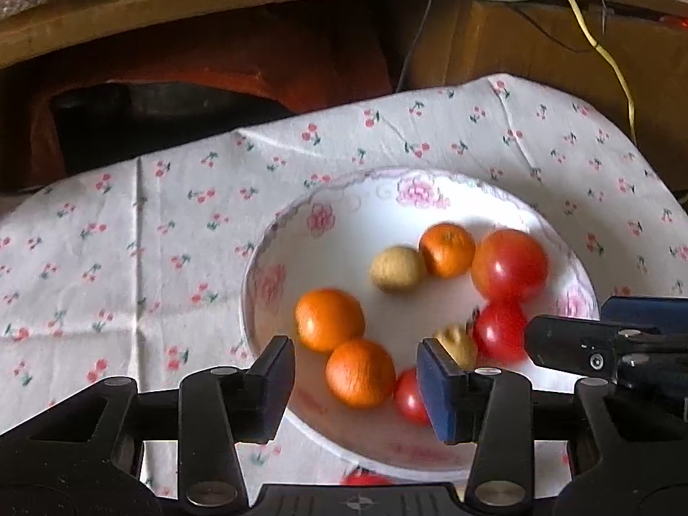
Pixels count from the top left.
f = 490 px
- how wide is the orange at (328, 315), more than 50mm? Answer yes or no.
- No
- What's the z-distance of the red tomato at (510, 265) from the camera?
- About 241mm.
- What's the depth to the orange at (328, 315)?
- That's 224mm.
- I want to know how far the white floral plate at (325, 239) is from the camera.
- About 281mm from the camera.
